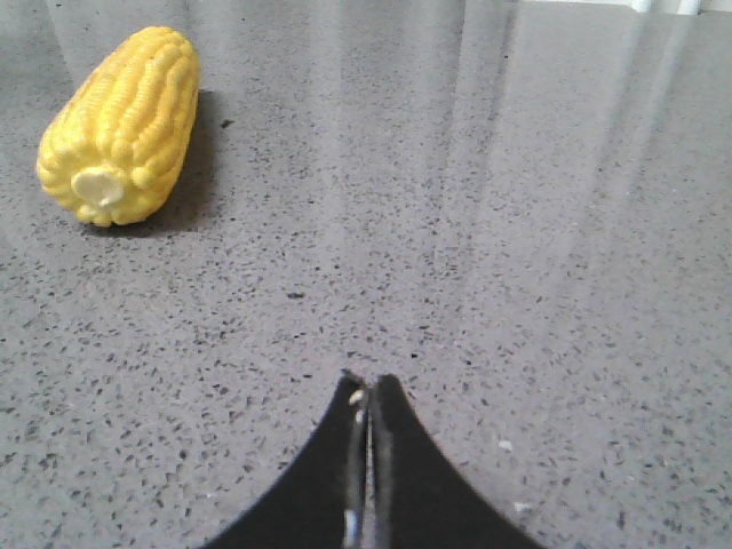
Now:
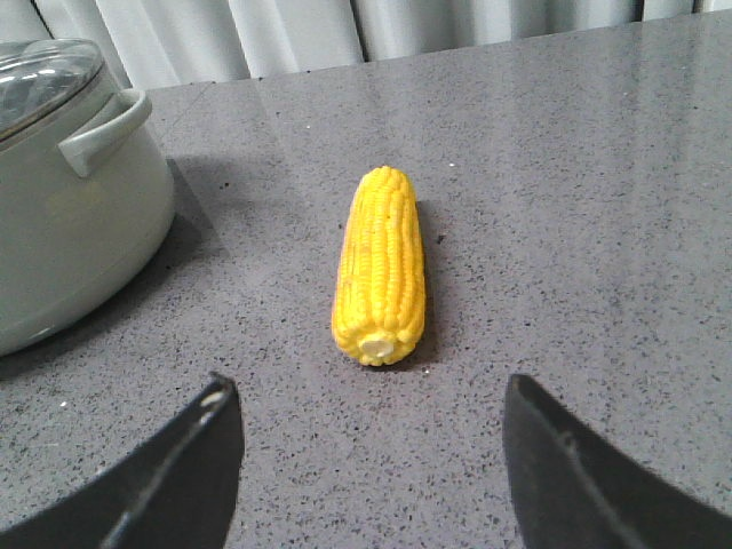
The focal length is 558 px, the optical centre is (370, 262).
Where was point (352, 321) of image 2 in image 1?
[63, 143]
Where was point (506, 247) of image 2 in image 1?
[301, 137]
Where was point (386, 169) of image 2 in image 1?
[166, 28]
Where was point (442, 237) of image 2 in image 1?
[228, 122]
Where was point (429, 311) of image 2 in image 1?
[194, 184]
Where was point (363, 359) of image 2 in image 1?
[81, 213]
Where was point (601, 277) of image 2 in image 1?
[399, 168]
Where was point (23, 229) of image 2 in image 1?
out of view
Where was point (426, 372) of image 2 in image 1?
[171, 239]
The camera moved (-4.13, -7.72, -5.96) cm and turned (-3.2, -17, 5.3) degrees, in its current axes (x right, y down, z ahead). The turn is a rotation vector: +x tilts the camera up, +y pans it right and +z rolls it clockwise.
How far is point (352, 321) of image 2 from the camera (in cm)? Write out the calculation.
In image 1: (63, 143)
Lens distortion: small
Corrected for the turn = (63, 143) rotated by (3.2, 17, -5.3) degrees = (241, 144)
Disparity in y = 144 - 321 = -177 px
Pixels from centre = 144 - 262 = -118 px
Depth = (focal length * move down - pixels from centre * move ahead) / disparity = (558 * (-7.72) - (-118) * (-5.96)) / (-177) = (-4307.76 - 703.28) / (-177) = -5011.04 / (-177) = 28.3 cm
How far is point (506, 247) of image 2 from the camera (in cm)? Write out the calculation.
In image 1: (301, 137)
Lens distortion: small
Corrected for the turn = (301, 137) rotated by (3.2, 17, -5.3) degrees = (455, 102)
Disparity in y = 102 - 247 = -145 px
Pixels from centre = 102 - 262 = -160 px
Depth = (focal length * move down - pixels from centre * move ahead) / disparity = (558 * (-7.72) - (-160) * (-5.96)) / (-145) = (-4307.76 - 953.6) / (-145) = -5261.36 / (-145) = 36.3 cm
